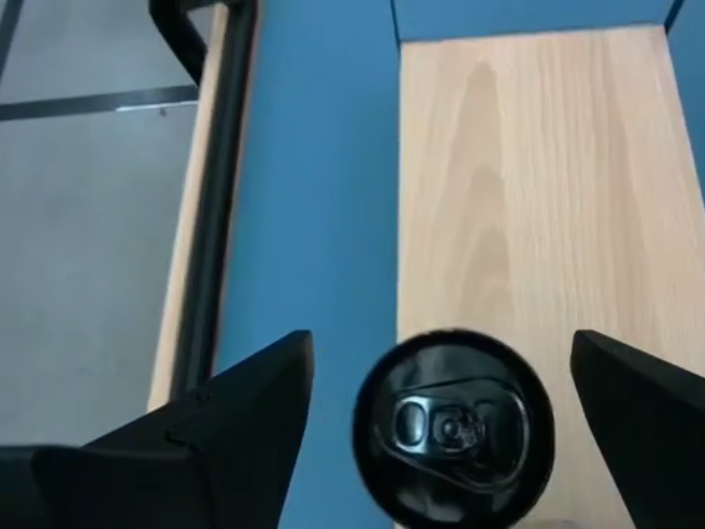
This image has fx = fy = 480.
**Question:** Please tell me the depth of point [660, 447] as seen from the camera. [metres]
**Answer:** approx. 0.071 m

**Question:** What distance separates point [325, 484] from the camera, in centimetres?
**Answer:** approx. 30.9 cm

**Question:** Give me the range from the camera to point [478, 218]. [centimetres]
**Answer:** approx. 30.7 cm

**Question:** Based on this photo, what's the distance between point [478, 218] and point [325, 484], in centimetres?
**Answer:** approx. 20.0 cm

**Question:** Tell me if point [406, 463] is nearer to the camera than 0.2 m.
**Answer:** yes

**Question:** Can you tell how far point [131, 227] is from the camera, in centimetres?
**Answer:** approx. 145.5 cm

